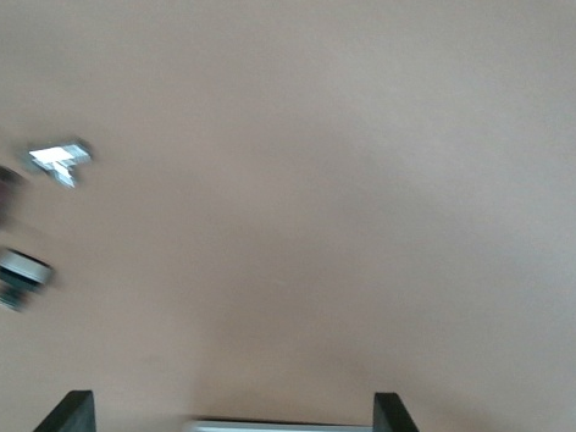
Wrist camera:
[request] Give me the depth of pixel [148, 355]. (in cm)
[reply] 55.2 centimeters.
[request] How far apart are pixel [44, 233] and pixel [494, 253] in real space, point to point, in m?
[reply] 0.507 meters.
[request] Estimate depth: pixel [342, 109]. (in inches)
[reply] 18.7 inches.
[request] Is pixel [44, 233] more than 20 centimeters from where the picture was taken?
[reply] Yes.
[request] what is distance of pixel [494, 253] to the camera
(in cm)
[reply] 57.3 centimeters.
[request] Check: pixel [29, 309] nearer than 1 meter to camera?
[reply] Yes.
